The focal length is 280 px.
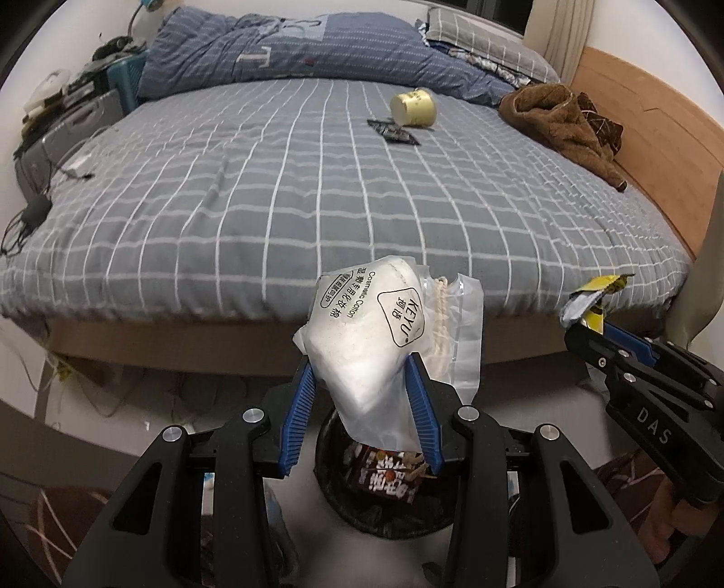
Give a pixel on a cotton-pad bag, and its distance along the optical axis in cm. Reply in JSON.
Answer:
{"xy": [367, 344], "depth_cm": 10.6}

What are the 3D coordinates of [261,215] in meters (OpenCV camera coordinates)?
(-0.094, -0.079, 0.249)

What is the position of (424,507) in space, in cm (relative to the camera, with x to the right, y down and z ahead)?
(11.5, 37.0, 37.8)

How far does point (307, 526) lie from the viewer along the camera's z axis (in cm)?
46.7

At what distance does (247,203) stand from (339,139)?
217 millimetres

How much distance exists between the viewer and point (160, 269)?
225 mm

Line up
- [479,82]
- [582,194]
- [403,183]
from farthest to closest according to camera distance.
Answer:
[479,82]
[582,194]
[403,183]

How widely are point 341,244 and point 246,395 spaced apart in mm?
559

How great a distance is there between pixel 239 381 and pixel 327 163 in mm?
576

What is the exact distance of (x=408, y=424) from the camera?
0.109 metres

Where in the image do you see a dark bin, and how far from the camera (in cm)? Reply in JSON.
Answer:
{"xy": [385, 493], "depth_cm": 43.7}

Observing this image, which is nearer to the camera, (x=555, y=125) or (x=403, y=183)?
(x=403, y=183)

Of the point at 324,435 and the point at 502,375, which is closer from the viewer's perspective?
the point at 324,435

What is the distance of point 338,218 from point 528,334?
34.5cm

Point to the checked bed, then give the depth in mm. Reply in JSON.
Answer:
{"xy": [272, 190], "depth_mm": 270}

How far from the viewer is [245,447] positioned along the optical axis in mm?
60

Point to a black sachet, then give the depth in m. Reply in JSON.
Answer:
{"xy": [392, 131], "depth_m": 0.411}

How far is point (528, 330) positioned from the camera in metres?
0.375

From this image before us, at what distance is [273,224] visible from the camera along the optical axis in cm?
24.7

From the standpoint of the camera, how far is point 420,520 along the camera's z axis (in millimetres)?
332

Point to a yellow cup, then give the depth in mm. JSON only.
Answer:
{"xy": [413, 107], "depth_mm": 418}

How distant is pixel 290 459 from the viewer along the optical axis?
2.58 inches
